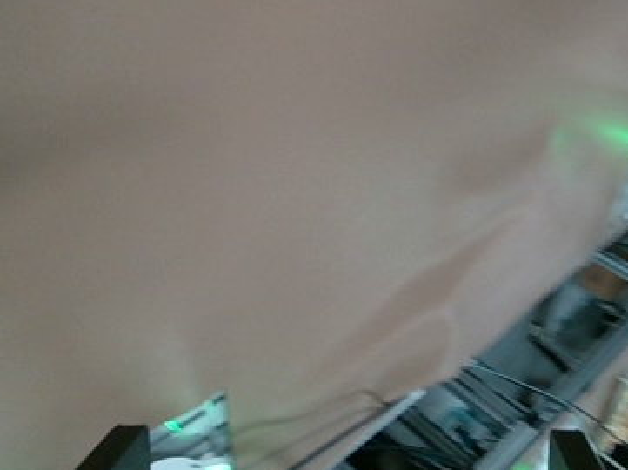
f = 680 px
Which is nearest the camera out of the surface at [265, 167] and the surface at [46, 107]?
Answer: the surface at [46, 107]
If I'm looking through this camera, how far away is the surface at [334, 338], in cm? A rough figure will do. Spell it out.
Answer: seventy-three centimetres
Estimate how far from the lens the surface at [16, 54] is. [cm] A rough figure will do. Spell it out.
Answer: thirty-seven centimetres
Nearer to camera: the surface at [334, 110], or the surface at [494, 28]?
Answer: the surface at [334, 110]
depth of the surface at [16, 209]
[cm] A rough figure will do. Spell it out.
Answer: forty-two centimetres
